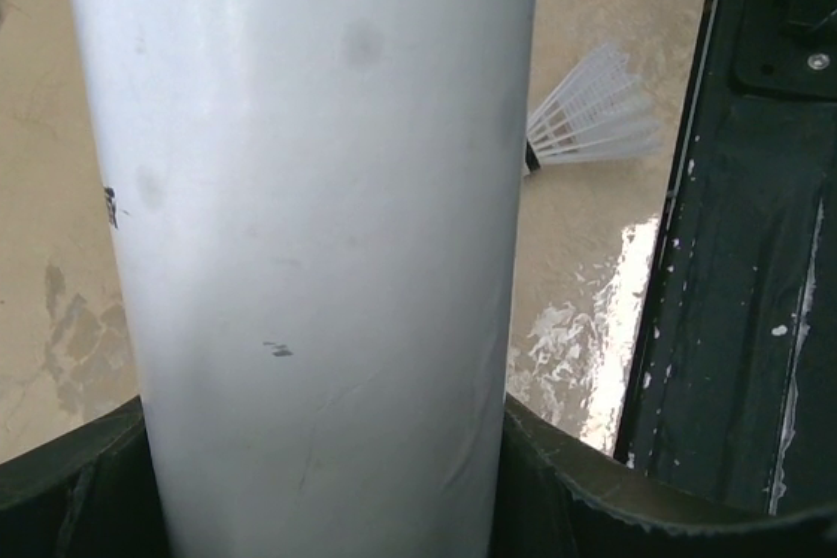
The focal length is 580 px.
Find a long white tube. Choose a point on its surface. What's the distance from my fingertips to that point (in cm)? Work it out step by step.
Where the fingertips would meet: pixel (336, 383), depth ≈ 14.8 cm
Long white tube: pixel (308, 87), depth ≈ 6.0 cm
Ahead = object depth - fingertip depth = 6.0 - 14.8 = -8.8 cm
Right of the fingertips ≈ 0.2 cm
Down from the fingertips ≈ -4.5 cm
Straight-line distance = sqrt(ahead^2 + right^2 + down^2) = sqrt((-8.8)^2 + 0.2^2 + (-4.5)^2) = 9.9 cm
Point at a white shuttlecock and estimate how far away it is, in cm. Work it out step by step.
Position in the image: (596, 118)
Edges: (579, 63), (593, 160)
Span in the image = sqrt((593 - 579)^2 + (160 - 63)^2) = 98 px
True span ≈ 4.8 cm
Distance = focal length * true span / span in the image = 580 * 4.8 / 98 = 28.4 cm
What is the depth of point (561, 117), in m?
0.28
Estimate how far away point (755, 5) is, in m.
0.31
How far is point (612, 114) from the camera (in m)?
0.27
